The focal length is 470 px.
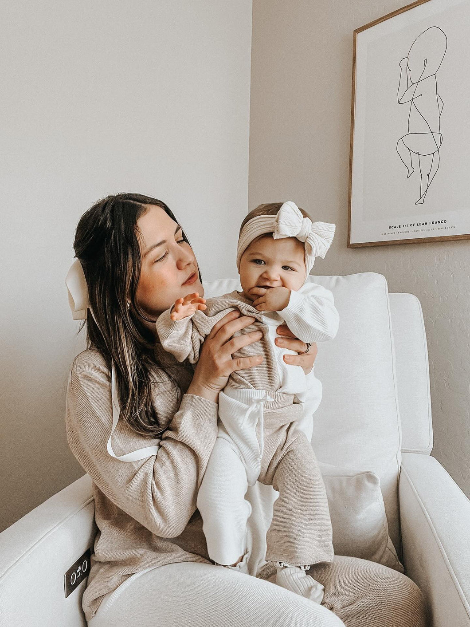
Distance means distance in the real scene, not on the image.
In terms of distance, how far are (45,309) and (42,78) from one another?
73cm

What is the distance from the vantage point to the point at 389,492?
1144mm

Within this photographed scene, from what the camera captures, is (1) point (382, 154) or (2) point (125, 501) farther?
(1) point (382, 154)

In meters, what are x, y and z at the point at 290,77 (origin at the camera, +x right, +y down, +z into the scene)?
(0.22, -0.96, 1.92)

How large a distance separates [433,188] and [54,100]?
1.23 meters

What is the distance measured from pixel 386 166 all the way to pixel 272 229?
0.77 m

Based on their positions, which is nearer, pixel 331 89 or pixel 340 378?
pixel 340 378

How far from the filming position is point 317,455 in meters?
1.18

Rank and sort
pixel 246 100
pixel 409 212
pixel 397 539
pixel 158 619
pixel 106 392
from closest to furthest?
1. pixel 158 619
2. pixel 106 392
3. pixel 397 539
4. pixel 409 212
5. pixel 246 100

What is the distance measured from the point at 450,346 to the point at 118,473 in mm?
1056

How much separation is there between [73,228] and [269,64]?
3.65ft

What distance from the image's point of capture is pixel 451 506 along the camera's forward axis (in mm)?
915

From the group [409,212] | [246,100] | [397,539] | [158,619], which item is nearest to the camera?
[158,619]

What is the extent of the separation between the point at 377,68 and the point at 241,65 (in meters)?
0.72

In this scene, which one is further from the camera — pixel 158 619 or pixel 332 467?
pixel 332 467

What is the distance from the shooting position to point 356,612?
0.79 metres

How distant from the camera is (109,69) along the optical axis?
1.65 metres

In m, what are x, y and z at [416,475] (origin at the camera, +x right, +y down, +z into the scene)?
(0.42, 0.38, 1.10)

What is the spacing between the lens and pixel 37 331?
61.6 inches

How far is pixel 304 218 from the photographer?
3.24 ft

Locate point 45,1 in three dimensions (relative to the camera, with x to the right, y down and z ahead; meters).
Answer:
(-0.60, -0.98, 1.49)

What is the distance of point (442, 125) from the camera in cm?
142

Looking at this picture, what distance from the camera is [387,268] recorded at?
160 centimetres
